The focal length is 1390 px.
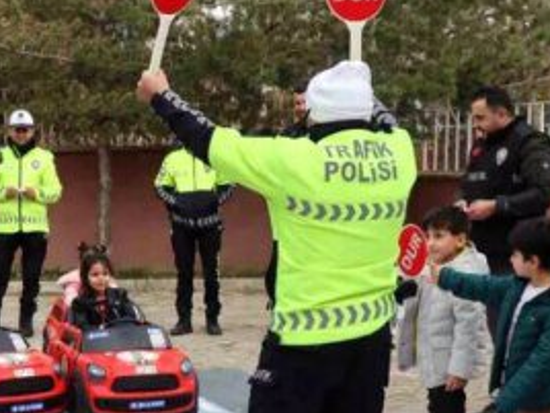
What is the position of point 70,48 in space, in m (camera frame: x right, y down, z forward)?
(-2.42, -1.88, 16.38)

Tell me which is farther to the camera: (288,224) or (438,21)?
(438,21)

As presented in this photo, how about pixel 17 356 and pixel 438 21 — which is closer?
pixel 17 356

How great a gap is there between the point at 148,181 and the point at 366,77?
1316 cm

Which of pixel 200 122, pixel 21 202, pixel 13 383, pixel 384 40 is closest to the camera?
pixel 200 122

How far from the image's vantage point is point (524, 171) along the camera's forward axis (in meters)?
8.24

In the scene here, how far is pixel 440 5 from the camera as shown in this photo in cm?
1573

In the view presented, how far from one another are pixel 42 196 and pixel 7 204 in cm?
30

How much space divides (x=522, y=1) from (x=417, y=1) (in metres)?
1.22

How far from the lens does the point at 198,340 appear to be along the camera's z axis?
12.1m

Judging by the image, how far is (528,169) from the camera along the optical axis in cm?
821

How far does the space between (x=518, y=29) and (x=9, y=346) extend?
32.0ft

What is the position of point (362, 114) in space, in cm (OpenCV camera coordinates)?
(31, -33, 497)

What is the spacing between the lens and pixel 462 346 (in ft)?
21.2

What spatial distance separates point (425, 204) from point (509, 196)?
30.1ft

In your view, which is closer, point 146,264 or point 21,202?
point 21,202

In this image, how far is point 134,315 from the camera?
8600 mm

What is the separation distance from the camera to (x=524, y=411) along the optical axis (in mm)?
5891

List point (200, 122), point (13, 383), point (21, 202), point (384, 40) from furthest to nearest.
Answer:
point (384, 40) > point (21, 202) > point (13, 383) > point (200, 122)

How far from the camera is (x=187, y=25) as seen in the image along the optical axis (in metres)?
15.9

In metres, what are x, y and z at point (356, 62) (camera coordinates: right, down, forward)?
(0.30, -0.53, 5.22)

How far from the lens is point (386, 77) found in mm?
15744

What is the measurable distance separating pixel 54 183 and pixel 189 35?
4.68 meters
